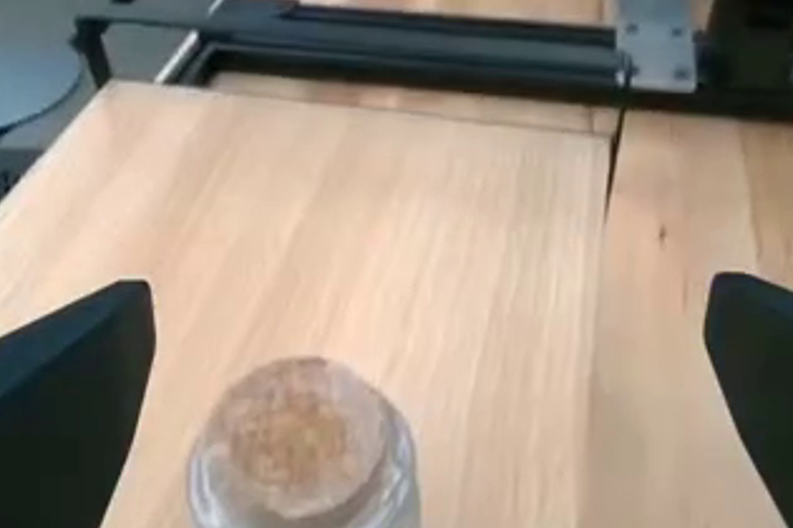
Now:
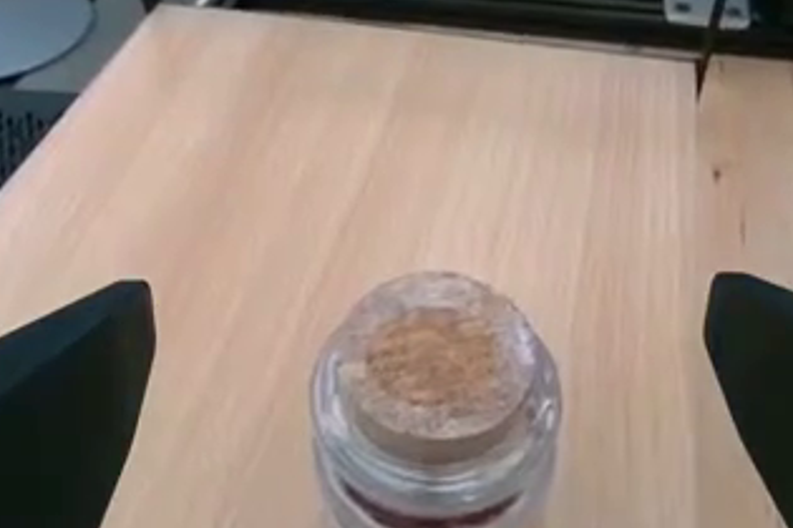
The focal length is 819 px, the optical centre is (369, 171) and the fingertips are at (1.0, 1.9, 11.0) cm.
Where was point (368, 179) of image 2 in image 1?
[293, 252]
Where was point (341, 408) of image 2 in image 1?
[210, 486]
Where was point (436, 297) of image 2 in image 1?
[302, 383]
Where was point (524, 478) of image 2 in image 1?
out of view
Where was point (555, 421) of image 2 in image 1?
[409, 496]
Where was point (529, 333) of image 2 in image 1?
[388, 413]
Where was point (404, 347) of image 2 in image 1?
[267, 429]
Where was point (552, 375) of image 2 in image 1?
[407, 452]
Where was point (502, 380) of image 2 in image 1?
[350, 461]
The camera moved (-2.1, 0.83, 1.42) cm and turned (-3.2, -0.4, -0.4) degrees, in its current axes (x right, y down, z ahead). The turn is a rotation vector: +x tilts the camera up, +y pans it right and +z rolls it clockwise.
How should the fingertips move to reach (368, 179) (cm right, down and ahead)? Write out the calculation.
Match in image 1: (293, 252)
Lens distortion: small
Corrected for the turn = (293, 252) rotated by (3.2, 0.4, 0.4) degrees = (299, 205)
Shift in x = 299 − 368 = -69 px
Pixels from centre = 299 − 369 = -70 px
Depth = (focal length × move right − pixels from centre × move ahead) / shift = (819 × (-2.1) − (-70) × 1.42) / (-69) = (-1719.9 − (-99.4)) / (-69) = -1620.5 / (-69) = 23.5 cm
Right of the camera = (x − centre x) × depth / focal length = (368 − 369) × 23.5 / 819 = 0.0 cm
Down from the camera = (y − centre y) × depth / focal length = (179 − 171) × 23.5 / 819 = 0.2 cm
From the fingertips = (right, down, depth) − fingertips = (0.0, 0.2, 23.5) − (1.0, 1.9, 11.0) = (-1.0, -1.7, 12.5) cm
Would closing now pinch that exact spot? no
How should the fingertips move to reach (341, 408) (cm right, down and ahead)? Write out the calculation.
Match in image 1: (210, 486)
Lens distortion: small
Corrected for the turn = (210, 486) rotated by (3.2, 0.4, 0.4) degrees = (217, 433)
Shift in x = 217 − 341 = -124 px
Pixels from centre = 217 − 369 = -152 px
Depth = (focal length × move right − pixels from centre × move ahead) / shift = (819 × (-2.1) − (-152) × 1.42) / (-124) = (-1719.9 − (-215.84)) / (-124) = -1504.06 / (-124) = 12.1 cm
Right of the camera = (x − centre x) × depth / focal length = (341 − 369) × 12.1 / 819 = -0.4 cm
Down from the camera = (y − centre y) × depth / focal length = (408 − 171) × 12.1 / 819 = 3.5 cm
From the fingertips = (right, down, depth) − fingertips = (-0.4, 3.5, 12.1) − (1.0, 1.9, 11.0) = (-1.4, 1.6, 1.1) cm
Would closing now pinch that exact spot? no
